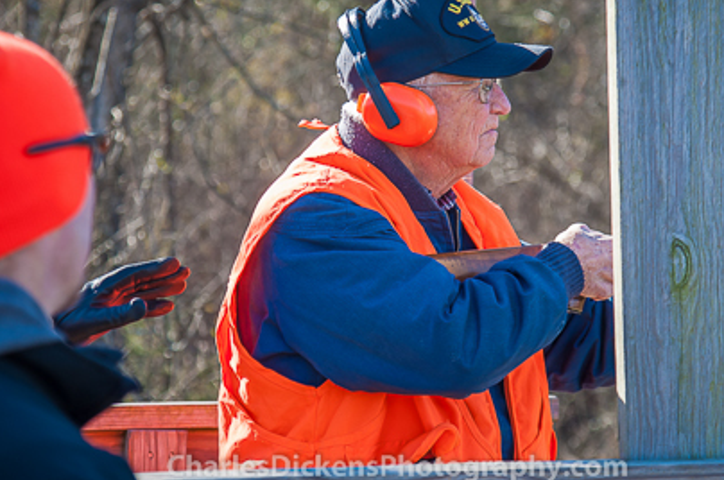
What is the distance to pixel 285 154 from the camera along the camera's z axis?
14.8 m

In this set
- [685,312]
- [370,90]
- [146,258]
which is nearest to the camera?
[685,312]

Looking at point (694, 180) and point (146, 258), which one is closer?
point (694, 180)

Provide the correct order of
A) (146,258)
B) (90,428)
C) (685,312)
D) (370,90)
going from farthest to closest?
(146,258) > (90,428) > (370,90) > (685,312)

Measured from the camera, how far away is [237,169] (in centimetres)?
1438

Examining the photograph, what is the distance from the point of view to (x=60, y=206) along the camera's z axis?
7.45ft

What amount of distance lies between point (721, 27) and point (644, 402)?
0.83 metres

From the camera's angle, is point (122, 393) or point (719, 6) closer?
point (122, 393)

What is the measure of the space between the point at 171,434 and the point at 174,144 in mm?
6014

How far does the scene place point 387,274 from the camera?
4442mm

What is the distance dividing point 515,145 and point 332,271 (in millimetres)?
12907

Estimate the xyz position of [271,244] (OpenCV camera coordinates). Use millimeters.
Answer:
(-213, 11, 4771)

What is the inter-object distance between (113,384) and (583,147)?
1517cm

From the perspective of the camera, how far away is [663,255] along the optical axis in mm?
4244

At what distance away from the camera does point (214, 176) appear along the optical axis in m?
13.7

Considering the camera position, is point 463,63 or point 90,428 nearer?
point 463,63

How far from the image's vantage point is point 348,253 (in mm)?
4494

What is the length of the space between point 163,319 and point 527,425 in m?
6.40

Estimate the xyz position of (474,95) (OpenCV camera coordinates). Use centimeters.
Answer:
(30, -39, 540)

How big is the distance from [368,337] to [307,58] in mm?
10906

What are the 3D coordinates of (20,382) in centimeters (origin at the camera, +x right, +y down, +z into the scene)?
(-36, 15, 215)

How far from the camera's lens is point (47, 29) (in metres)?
13.3

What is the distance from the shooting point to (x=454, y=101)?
5.35 m
